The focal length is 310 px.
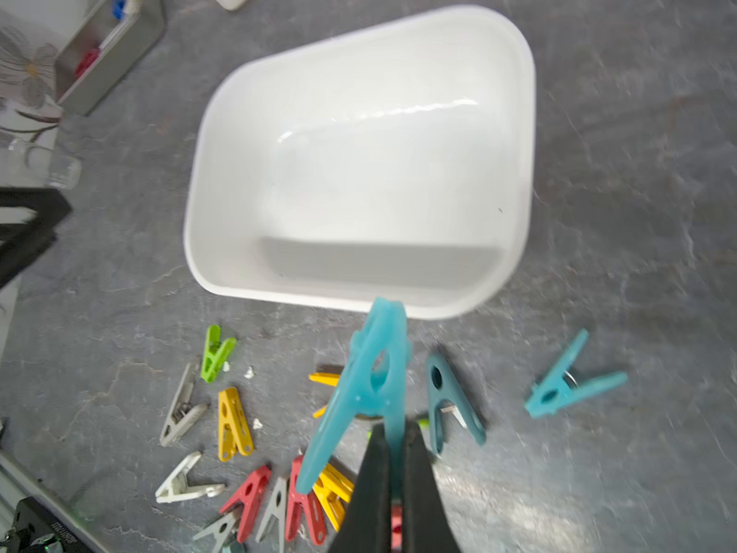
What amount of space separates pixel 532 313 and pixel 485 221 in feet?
0.208

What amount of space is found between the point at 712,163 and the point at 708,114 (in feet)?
0.088

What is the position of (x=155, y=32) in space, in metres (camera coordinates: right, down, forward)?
(-0.276, -0.297, 0.419)

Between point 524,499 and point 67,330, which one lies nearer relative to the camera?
point 524,499

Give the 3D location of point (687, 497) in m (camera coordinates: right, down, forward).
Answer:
(0.164, 0.106, 0.150)

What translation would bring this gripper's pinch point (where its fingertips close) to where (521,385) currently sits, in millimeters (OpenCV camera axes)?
(89, 15, 94)

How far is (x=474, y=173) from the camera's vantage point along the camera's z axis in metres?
0.213

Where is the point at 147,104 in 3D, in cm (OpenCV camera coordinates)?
(-28.5, -20.8, 42.0)

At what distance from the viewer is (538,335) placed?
18.9 centimetres

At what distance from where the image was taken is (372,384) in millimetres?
83

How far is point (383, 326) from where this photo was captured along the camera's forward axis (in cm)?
7.9

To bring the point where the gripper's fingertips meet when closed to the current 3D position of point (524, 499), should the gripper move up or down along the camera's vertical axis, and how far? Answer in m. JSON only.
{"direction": "down", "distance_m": 0.076}

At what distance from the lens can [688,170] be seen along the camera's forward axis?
0.161m

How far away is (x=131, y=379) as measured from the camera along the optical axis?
14.53 inches

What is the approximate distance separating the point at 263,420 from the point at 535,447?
21.4 cm

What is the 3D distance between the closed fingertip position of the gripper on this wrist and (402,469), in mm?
16

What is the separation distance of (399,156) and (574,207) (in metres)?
0.127

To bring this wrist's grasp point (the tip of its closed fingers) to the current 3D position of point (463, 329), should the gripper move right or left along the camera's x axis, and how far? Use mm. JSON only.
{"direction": "right", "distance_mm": 58}

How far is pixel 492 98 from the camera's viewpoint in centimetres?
20.1

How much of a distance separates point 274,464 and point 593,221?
292 mm

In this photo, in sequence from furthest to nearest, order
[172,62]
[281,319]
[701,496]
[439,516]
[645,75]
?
[172,62]
[281,319]
[645,75]
[701,496]
[439,516]

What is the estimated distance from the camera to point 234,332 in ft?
1.005

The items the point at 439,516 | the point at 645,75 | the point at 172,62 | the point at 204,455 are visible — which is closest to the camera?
the point at 439,516

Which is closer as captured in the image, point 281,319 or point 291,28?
point 281,319

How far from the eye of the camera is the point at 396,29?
0.602ft

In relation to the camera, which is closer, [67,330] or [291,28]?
[291,28]

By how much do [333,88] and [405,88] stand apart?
0.183 feet
